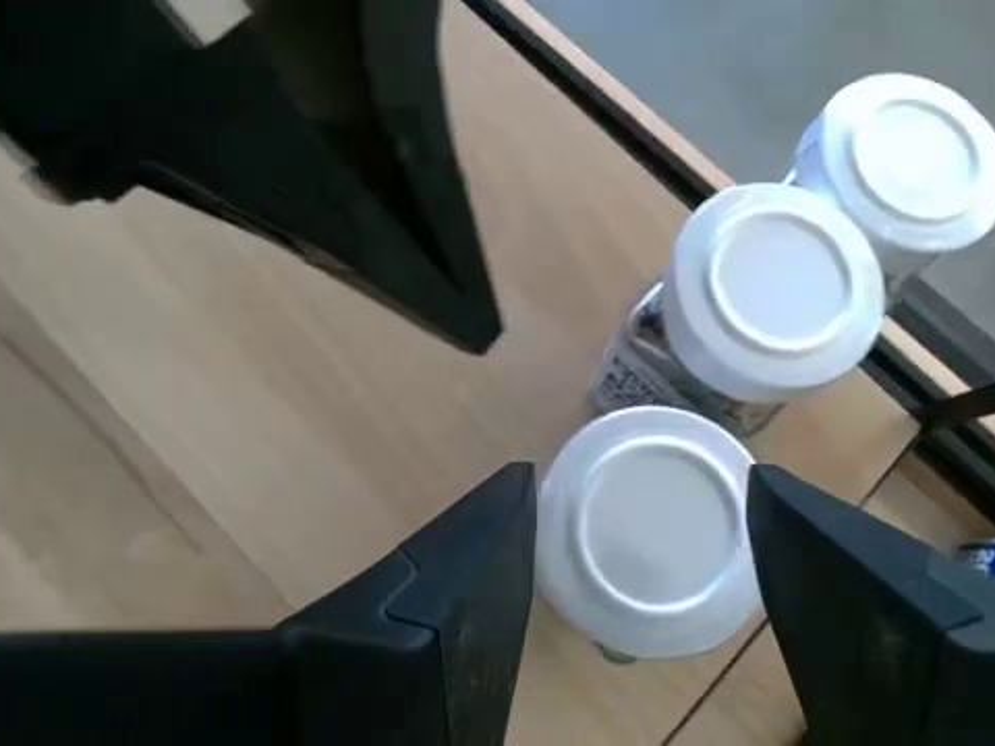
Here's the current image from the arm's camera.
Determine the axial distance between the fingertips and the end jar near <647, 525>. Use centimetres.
0.8 centimetres

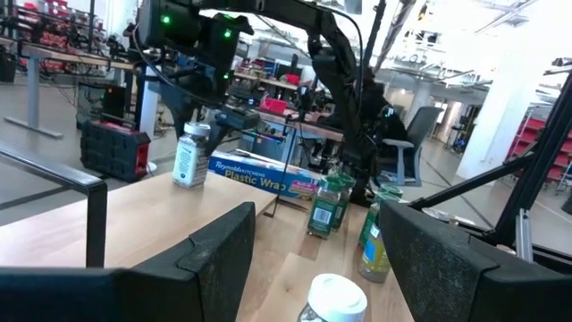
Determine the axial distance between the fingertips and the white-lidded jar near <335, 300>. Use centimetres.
7.2 centimetres

